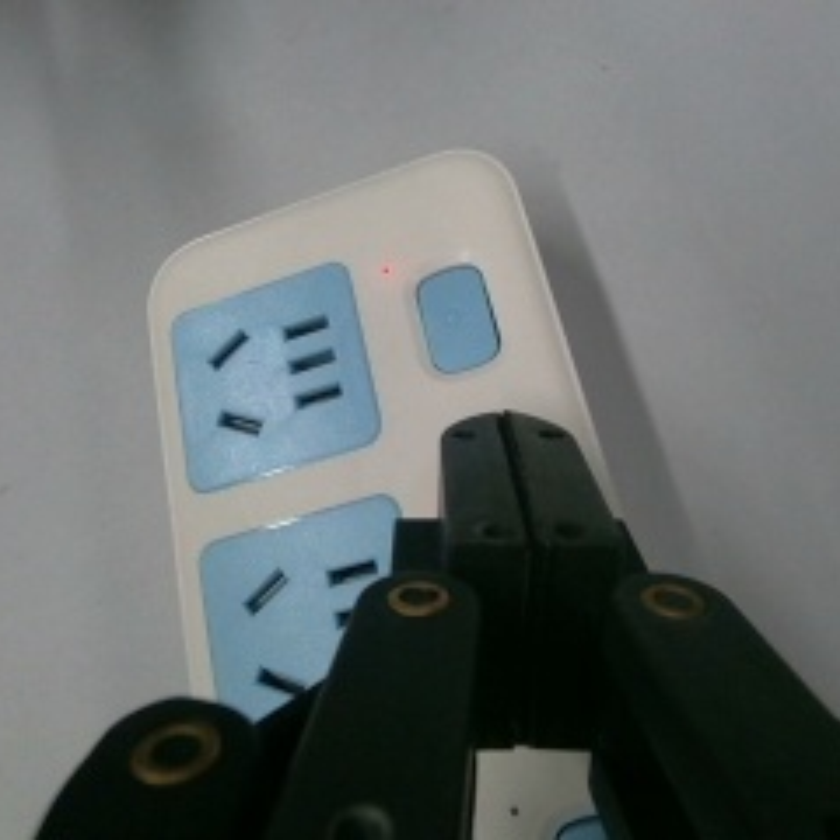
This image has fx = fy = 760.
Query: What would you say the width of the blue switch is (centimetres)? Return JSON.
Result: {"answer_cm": 1.2}
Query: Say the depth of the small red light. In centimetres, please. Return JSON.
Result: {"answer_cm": 12.9}
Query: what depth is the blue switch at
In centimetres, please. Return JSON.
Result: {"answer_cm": 12.3}
